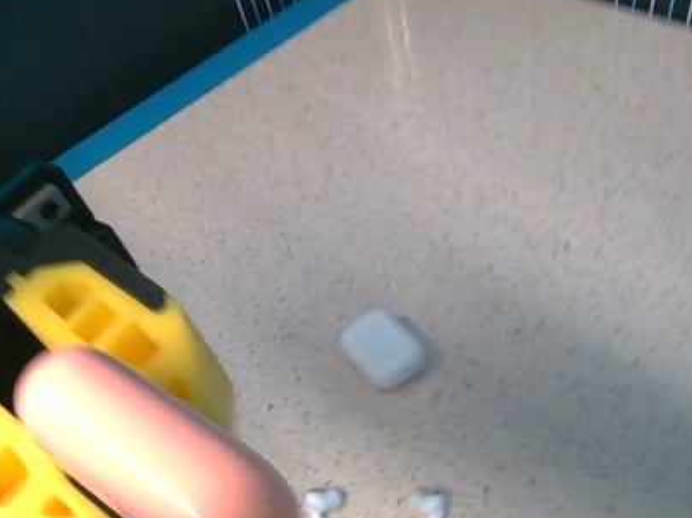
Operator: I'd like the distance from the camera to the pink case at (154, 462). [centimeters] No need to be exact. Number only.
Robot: 10
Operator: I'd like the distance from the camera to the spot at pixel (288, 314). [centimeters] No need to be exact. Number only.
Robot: 52
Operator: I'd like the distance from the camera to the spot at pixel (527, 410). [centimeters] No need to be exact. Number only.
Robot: 43
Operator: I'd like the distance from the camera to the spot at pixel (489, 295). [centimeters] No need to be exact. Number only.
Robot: 50
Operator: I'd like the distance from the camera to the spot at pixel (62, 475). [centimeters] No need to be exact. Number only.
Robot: 13
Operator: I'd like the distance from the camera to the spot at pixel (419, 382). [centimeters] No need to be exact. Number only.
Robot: 46
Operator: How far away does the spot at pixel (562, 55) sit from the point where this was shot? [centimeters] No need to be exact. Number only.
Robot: 67
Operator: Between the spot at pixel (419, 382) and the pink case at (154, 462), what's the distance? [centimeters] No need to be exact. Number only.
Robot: 37
